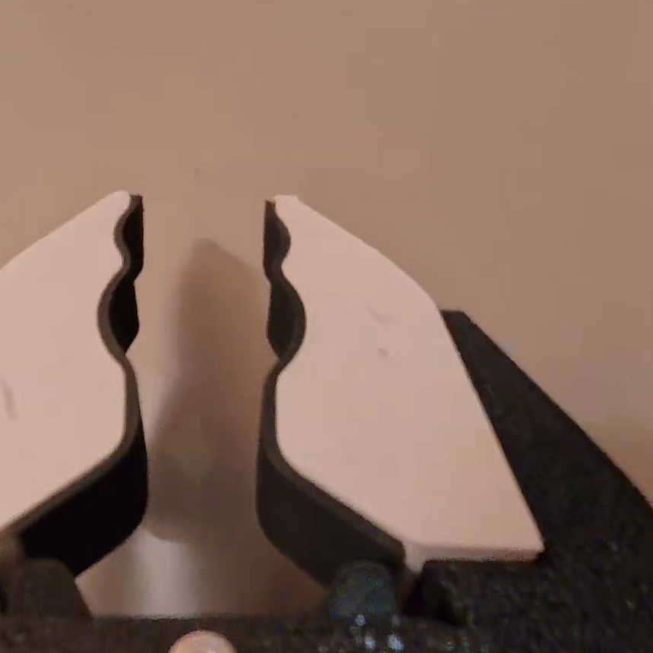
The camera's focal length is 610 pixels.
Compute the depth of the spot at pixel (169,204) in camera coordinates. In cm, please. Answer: About 17 cm.
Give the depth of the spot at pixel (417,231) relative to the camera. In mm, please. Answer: About 163 mm.
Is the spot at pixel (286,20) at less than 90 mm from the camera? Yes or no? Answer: No.
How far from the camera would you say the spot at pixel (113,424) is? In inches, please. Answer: About 3 in.
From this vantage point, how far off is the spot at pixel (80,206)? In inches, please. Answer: About 7 in.
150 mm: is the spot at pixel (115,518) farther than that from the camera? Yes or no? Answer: No.
